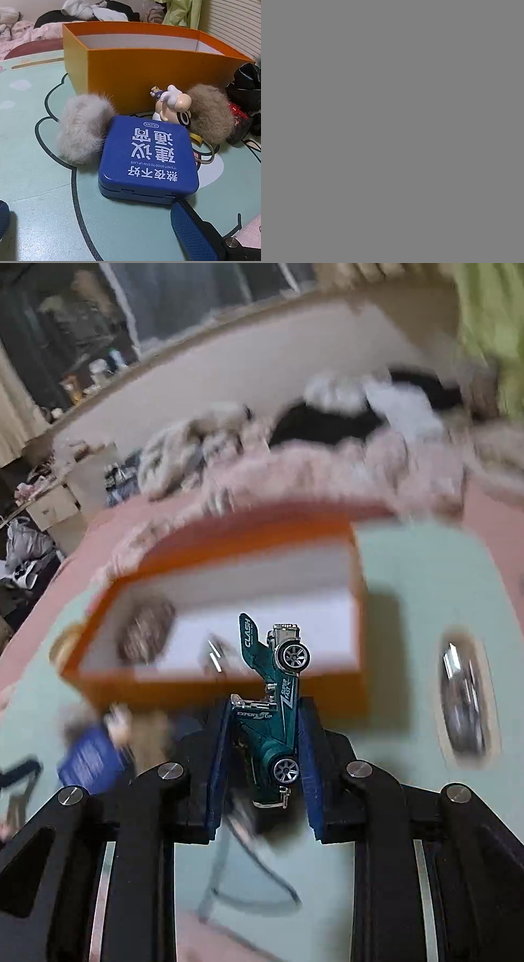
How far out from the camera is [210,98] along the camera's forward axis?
0.154 meters

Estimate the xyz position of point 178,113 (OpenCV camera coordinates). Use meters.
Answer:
(0.038, -0.013, 0.148)

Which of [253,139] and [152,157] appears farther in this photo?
[253,139]

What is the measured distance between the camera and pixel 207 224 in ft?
0.266

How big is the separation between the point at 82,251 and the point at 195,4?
3.675ft

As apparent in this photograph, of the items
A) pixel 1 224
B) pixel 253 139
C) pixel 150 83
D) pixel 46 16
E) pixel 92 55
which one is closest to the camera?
pixel 1 224

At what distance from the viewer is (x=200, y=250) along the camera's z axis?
0.236 ft

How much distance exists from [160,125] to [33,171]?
9.9 cm

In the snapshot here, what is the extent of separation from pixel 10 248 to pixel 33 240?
0.054ft

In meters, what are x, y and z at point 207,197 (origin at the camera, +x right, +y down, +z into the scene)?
(0.060, 0.048, 0.129)

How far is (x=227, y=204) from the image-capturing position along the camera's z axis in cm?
12.6

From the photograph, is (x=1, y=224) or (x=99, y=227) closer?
(x=1, y=224)

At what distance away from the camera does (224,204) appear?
125mm

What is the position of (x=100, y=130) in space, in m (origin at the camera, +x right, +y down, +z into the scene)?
(-0.019, 0.000, 0.124)

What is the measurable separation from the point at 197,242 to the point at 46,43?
0.402 meters

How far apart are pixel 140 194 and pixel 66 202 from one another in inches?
1.85

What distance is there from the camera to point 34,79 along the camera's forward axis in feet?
0.721

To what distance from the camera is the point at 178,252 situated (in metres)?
0.095

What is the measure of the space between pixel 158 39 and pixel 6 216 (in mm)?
294

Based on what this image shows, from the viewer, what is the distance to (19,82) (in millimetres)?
211

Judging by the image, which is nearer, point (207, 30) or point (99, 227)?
point (99, 227)

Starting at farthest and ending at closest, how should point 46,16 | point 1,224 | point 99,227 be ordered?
point 46,16
point 99,227
point 1,224

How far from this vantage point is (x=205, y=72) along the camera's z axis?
0.606 feet
